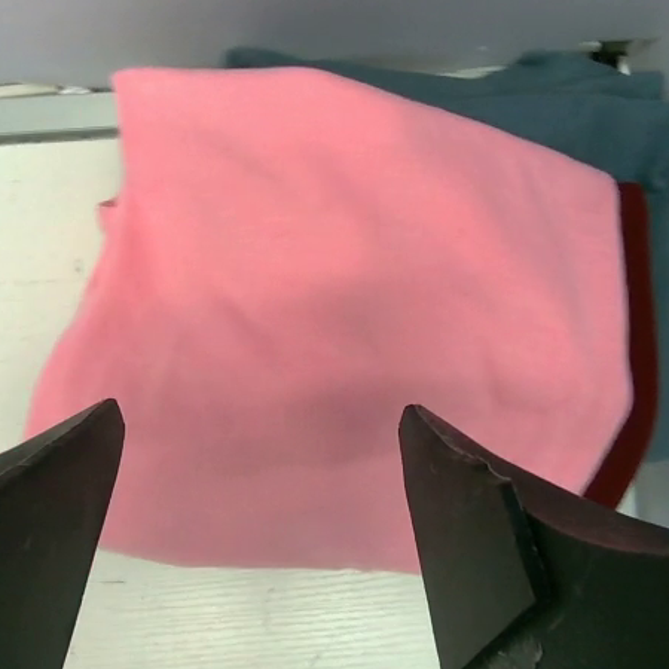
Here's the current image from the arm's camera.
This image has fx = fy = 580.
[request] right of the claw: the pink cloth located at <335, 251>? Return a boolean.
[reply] true
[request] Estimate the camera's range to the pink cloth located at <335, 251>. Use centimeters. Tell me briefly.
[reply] 22 cm, roughly.
